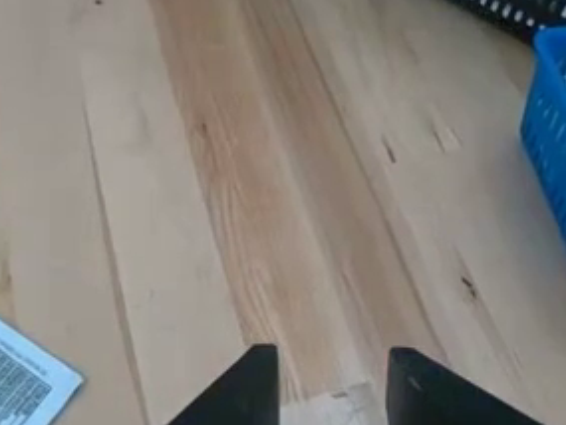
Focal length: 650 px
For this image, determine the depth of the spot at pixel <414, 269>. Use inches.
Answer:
10.9 inches.
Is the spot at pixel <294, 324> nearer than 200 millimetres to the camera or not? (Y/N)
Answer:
N.
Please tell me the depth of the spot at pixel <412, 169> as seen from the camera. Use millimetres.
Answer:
306 millimetres.
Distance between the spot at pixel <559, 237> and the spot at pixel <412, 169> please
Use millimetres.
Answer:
72 millimetres.
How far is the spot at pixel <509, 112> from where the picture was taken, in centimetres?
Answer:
32.9 centimetres.
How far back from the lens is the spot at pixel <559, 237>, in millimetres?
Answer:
292 millimetres.
